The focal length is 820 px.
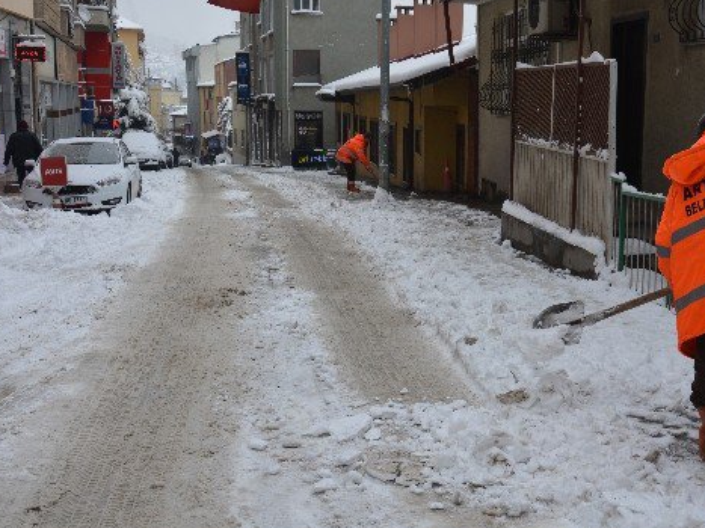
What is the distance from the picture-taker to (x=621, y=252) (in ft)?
25.0

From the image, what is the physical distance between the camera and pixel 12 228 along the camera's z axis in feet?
37.4

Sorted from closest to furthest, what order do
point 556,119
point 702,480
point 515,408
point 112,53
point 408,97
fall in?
point 702,480, point 515,408, point 556,119, point 408,97, point 112,53

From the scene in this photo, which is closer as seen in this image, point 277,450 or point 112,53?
point 277,450

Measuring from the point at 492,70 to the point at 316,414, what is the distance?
12099 millimetres

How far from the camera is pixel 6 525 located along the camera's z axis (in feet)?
12.1

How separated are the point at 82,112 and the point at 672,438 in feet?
125

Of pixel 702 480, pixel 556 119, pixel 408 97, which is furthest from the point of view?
pixel 408 97

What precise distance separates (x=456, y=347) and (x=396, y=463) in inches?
83.7

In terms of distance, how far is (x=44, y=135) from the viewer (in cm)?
2682

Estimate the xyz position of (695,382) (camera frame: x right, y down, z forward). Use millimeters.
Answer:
(1715, 595, 3994)

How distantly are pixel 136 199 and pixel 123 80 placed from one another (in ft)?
130

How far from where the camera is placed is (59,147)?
593 inches

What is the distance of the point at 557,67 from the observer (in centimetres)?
915

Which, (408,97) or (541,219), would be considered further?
(408,97)

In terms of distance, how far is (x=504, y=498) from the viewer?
374 cm

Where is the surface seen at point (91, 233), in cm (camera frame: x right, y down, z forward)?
(-369, -44, 1186)

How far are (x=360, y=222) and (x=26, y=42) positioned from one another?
1192 centimetres

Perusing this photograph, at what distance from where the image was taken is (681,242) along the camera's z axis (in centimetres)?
392

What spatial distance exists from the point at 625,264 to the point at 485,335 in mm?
2051

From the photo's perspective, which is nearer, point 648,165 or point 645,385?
point 645,385

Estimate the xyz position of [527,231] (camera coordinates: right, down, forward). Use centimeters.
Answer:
(221, -41, 1015)

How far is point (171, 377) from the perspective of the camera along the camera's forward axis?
5.71 metres
